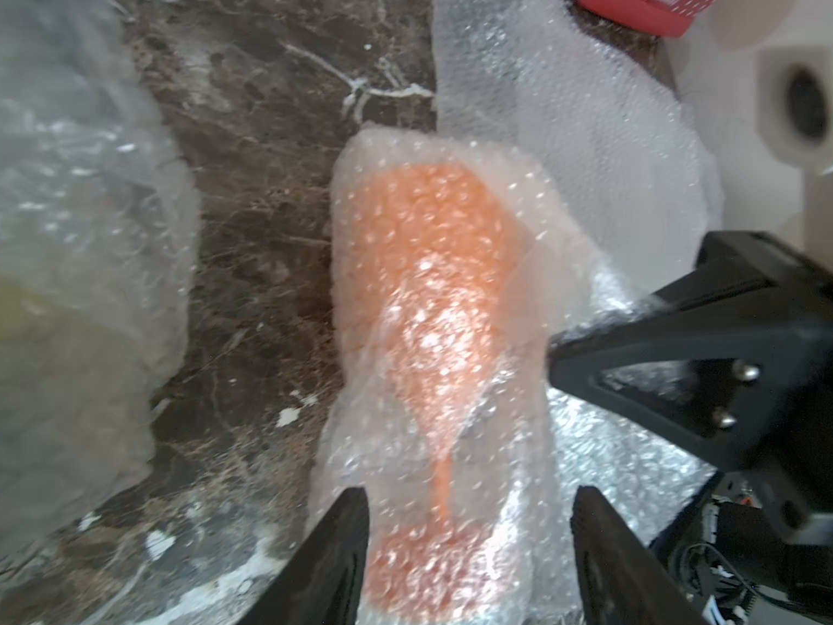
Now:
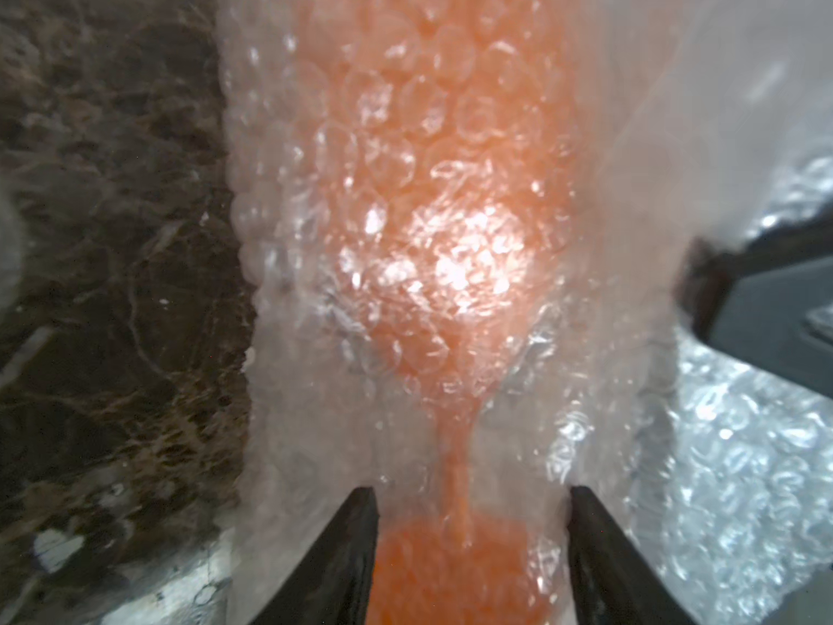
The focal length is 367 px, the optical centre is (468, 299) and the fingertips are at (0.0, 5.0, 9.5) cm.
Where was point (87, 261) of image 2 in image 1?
[191, 356]
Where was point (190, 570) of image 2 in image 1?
[236, 566]
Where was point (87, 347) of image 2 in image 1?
[187, 410]
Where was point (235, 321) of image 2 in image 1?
[275, 392]
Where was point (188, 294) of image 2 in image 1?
[247, 375]
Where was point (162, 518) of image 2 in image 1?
[221, 528]
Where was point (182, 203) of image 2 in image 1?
[247, 317]
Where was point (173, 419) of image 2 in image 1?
[233, 458]
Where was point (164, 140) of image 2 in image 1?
[240, 280]
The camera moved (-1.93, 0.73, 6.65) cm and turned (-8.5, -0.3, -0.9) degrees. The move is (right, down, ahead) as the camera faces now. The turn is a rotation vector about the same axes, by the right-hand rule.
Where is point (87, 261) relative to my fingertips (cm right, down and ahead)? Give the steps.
In image 1: (191, 356)
Lens distortion: small
Corrected for the turn = (191, 356) rotated by (8.5, 0.3, 0.9) degrees = (197, 297)
Parallax in x = 197 - 87 = 110 px
Pixels from centre = 197 - 468 = -271 px
Depth = (focal length × move right - pixels from centre × move ahead) / parallax = (367 × (-1.93) - (-271) × 6.65) / 110 = (-708.31 - (-1802.15)) / 110 = 1093.84 / 110 = 9.9 cm
Right of the camera = (x - centre x) × depth / focal length = (87 - 468) × 9.9 / 367 = -10.3 cm
Down from the camera = (y - centre y) × depth / focal length = (261 - 299) × 9.9 / 367 = -1.0 cm
From the fingertips = (right, down, depth) - fingertips = (-10.3, -1.0, 9.9) - (0.0, 5.0, 9.5) = (-10.3, -6.0, 0.4) cm
Between the fingers? no
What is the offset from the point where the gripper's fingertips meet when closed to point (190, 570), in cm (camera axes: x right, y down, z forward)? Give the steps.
In image 1: (236, 566)
Lens distortion: small
Corrected for the turn = (236, 566) rotated by (8.5, 0.3, 0.9) degrees = (255, 486)
Parallax in y = 486 - 570 = -84 px
Pixels from centre = 486 - 299 = 187 px
Depth = (focal length × move down - pixels from centre × move ahead) / parallax = (367 × 0.73 - 187 × 6.65) / (-84) = (267.91 - 1243.55) / (-84) = -975.64 / (-84) = 11.6 cm
Right of the camera ≈ -8.8 cm
Down from the camera ≈ 8.0 cm
From the fingertips = (right, down, depth) - fingertips = (-8.8, 8.0, 11.6) - (0.0, 5.0, 9.5) = (-8.8, 3.0, 2.1) cm
Between the fingers? no
